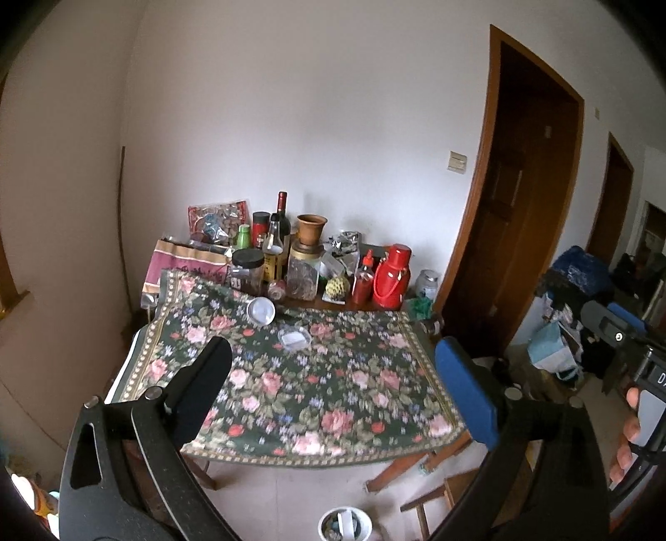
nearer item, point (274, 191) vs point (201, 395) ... Point (201, 395)
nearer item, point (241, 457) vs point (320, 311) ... Point (241, 457)
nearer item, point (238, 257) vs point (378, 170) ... Point (238, 257)
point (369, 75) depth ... 73.4 cm
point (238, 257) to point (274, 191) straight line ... 37.3 cm
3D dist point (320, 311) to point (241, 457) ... 43.6 cm
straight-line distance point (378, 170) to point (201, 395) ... 96.1 cm
